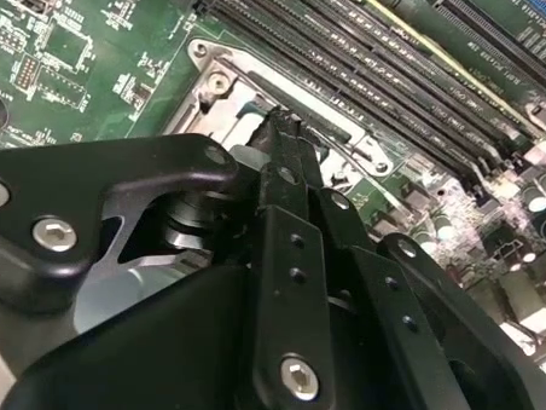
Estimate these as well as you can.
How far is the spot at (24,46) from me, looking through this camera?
Depth: 7 inches.
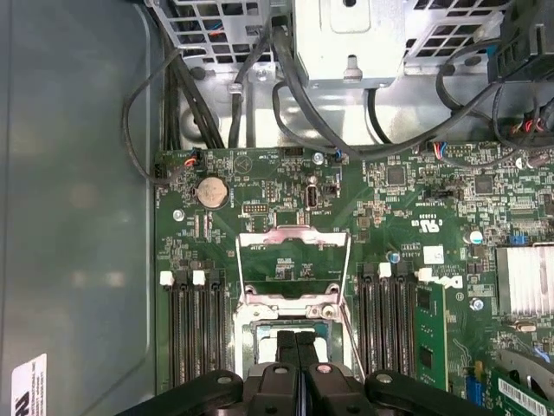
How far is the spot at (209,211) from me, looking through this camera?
Depth: 9 inches.
